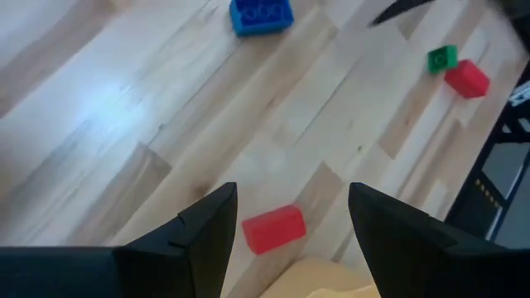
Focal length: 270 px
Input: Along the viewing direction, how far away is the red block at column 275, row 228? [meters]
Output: It's about 0.28 meters away.
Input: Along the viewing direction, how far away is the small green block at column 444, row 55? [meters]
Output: It's about 0.39 meters away.
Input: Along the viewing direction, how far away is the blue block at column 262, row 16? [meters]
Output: It's about 0.28 meters away.
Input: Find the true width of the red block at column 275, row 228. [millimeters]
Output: 37 millimeters or so.
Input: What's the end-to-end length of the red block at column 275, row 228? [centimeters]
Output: It's 6 centimeters long.
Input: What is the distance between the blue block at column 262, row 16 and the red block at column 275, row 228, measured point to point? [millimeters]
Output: It's about 223 millimeters.
